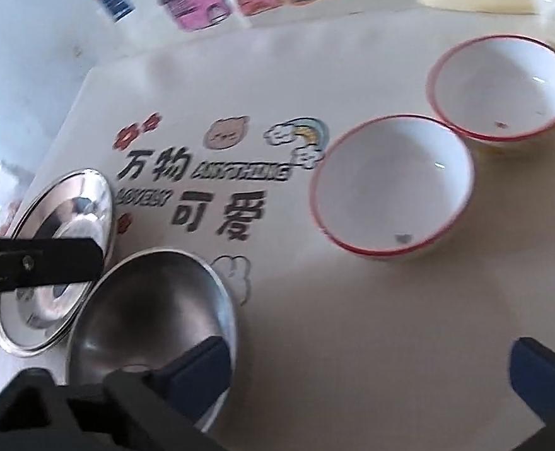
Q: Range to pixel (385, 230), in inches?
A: 10.4 in.
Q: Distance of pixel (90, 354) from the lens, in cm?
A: 26.2 cm.
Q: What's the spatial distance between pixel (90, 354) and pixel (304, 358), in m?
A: 0.131 m.
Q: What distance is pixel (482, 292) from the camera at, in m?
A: 0.223 m.
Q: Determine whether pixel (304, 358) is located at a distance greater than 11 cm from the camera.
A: Yes.
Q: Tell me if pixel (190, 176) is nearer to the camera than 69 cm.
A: Yes.
